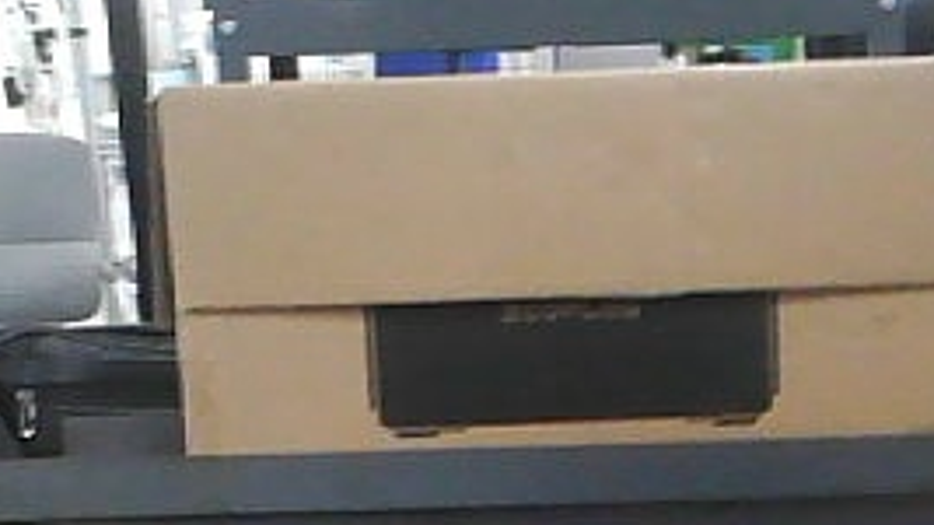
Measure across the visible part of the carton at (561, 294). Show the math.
Actual span ≈ 21.1 cm
Opposite edges: (553, 80), (567, 443)
Span in pixels = sqrt((567 - 553)^2 + (443 - 80)^2) = 363 px
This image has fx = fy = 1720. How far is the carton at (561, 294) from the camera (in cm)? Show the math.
Depth = focal length * actual span / span in pixels = 1720 * 21.1 / 363 = 100.0 cm
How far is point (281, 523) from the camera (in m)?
1.03
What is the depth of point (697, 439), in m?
1.01
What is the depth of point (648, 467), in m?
1.02
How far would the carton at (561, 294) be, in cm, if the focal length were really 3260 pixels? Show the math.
Depth = focal length * actual span / span in pixels = 3260 * 21.1 / 363 = 189.5 cm
